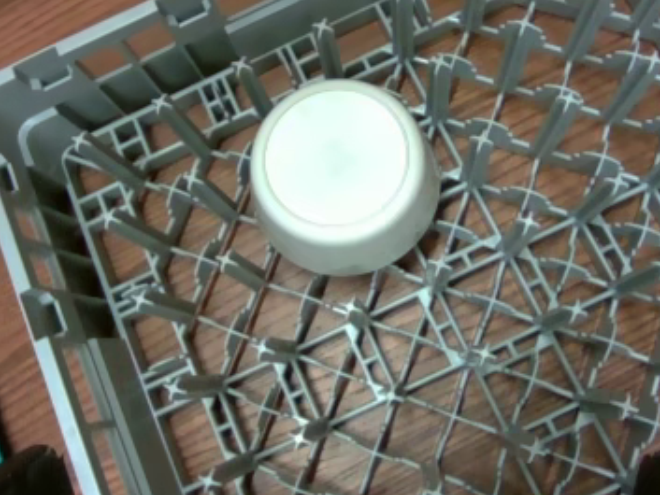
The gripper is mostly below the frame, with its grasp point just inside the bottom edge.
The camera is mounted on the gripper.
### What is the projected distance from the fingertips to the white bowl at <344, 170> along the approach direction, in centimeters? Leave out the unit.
25.2

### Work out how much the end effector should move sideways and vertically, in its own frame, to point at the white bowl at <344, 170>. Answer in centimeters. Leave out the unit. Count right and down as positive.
(-0.4, 2.4)

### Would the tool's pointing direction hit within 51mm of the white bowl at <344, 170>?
Yes.

